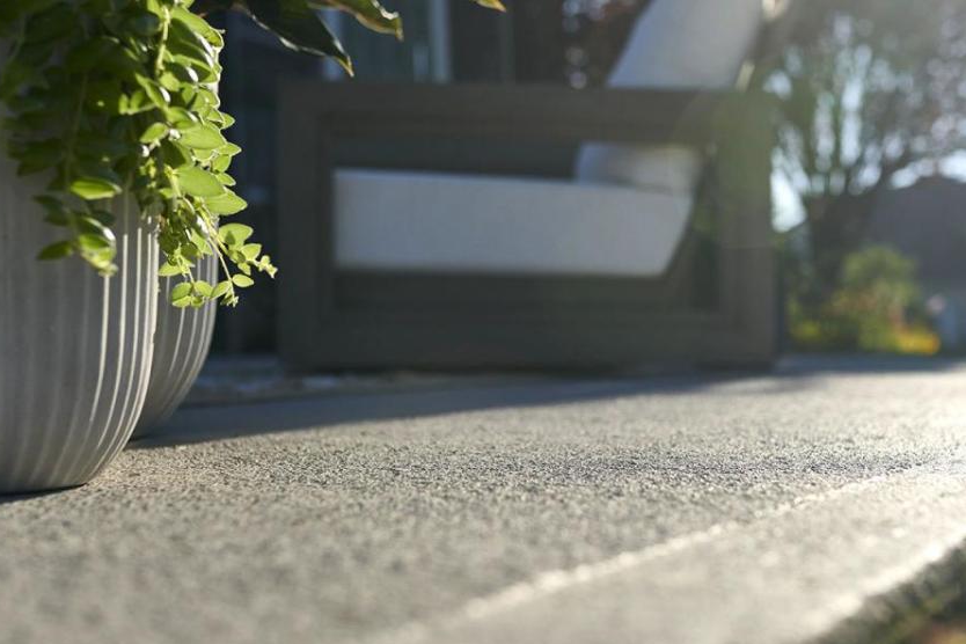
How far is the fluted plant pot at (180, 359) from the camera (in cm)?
180.3
